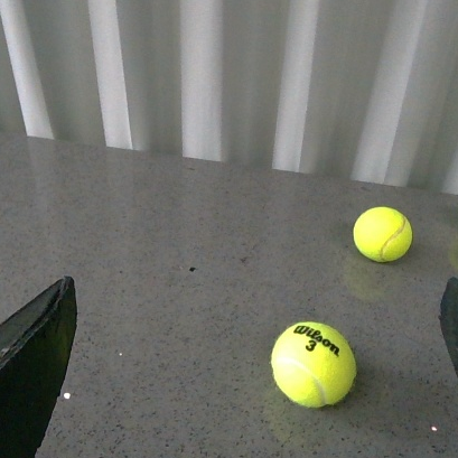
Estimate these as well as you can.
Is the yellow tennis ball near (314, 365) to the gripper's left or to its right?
From what I can see, right.
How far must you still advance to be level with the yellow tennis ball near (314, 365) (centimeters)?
Looks like 16.3 centimeters.
